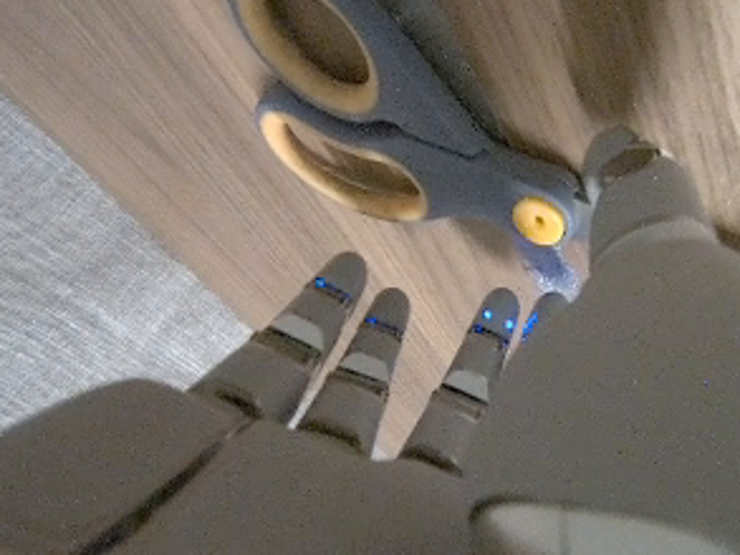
Measure the grey-handled scissors near column 372, row 79 to pixel column 559, row 165, straight line. -> Approximately 5.8 centimeters.
I need to know which is nearer the camera, pixel column 587, row 97 or the grey-handled scissors near column 372, row 79. -> Pixel column 587, row 97 is closer.
How far from pixel column 592, row 132 is pixel column 460, row 59? -> Roughly 4.0 centimeters in a straight line.
For my depth test, please say which of pixel column 29, row 397 and pixel column 99, row 41 is the farther object. -> Probably pixel column 29, row 397.
Measure how far pixel column 99, row 41 and pixel column 294, row 230 are from each other. -> Just about 9.5 centimeters.
Report the point-to-point distance between pixel column 29, row 397 and pixel column 587, row 97. -> Just about 31.9 centimeters.
pixel column 592, row 132 or pixel column 294, row 230 nearer to camera -> The nearer one is pixel column 592, row 132.
